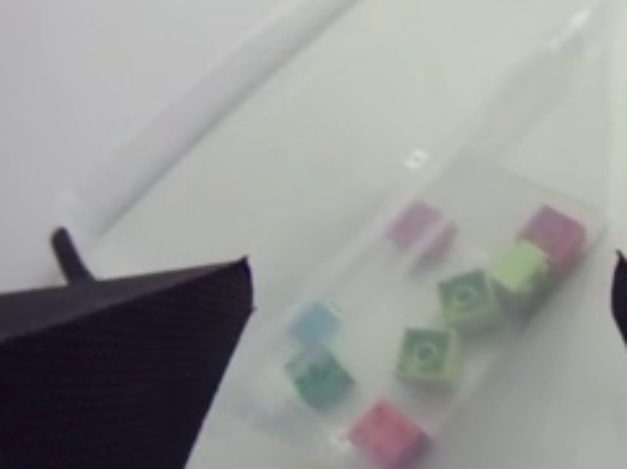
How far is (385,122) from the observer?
1.277 feet

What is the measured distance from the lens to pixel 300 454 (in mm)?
347

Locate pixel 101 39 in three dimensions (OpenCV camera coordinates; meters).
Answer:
(-0.221, -0.185, 0.544)

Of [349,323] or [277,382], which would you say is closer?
[277,382]

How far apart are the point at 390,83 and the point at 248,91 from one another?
103mm

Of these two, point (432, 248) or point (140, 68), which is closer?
point (432, 248)

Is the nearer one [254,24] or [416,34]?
[416,34]

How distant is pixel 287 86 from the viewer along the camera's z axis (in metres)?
0.345

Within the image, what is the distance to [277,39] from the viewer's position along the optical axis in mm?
333

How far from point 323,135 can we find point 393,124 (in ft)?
0.183

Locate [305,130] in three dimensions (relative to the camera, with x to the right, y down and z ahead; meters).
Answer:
(-0.005, -0.065, 0.361)

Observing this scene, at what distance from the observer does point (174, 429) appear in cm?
8.0

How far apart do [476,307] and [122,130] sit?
0.450m

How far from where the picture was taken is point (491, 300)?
0.281 m

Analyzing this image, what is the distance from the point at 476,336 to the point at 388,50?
19.5 cm

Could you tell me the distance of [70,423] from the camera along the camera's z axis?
5.7 cm

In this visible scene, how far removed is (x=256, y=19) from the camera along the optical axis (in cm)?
64.5
